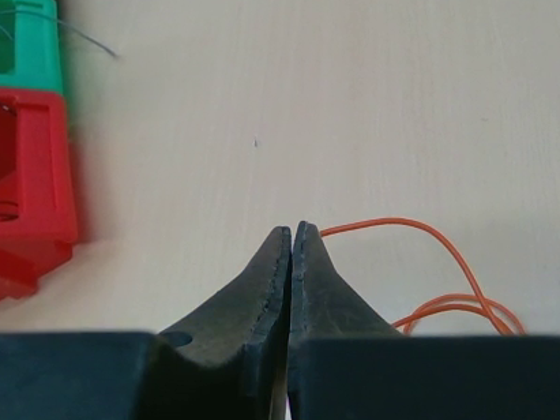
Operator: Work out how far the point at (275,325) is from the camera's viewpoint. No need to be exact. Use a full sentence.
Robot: The point at (275,325) lies at roughly 0.08 meters from the camera.
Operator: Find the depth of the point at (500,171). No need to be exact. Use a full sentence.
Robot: Seen from the camera, the point at (500,171) lies at a depth of 0.24 meters.
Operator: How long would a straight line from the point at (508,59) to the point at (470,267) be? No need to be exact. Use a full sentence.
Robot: Between the point at (508,59) and the point at (470,267), the distance is 0.11 meters.
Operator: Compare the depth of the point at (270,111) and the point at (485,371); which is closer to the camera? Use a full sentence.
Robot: Of the point at (270,111) and the point at (485,371), the one in front from the camera's view is the point at (485,371).
